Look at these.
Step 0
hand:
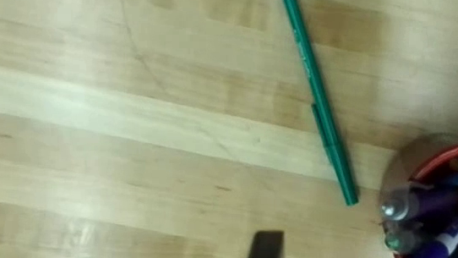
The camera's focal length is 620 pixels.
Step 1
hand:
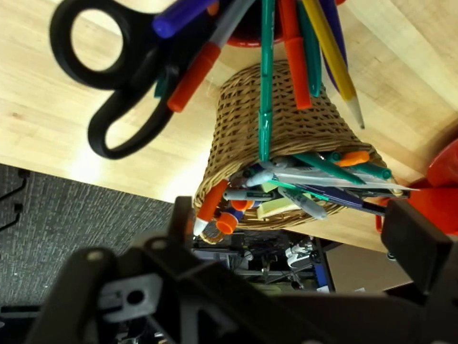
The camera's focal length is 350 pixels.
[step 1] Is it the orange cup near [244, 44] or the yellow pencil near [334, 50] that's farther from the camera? The orange cup sits farther back.
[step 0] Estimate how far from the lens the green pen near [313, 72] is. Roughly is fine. Roughly 370mm.
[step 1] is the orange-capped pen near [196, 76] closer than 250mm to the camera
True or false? True
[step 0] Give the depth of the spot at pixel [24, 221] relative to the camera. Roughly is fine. It's about 397mm away.
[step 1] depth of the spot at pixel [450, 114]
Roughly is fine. It's roughly 455mm from the lens.
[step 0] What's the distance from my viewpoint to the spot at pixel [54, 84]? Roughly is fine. Roughly 388mm from the viewpoint.
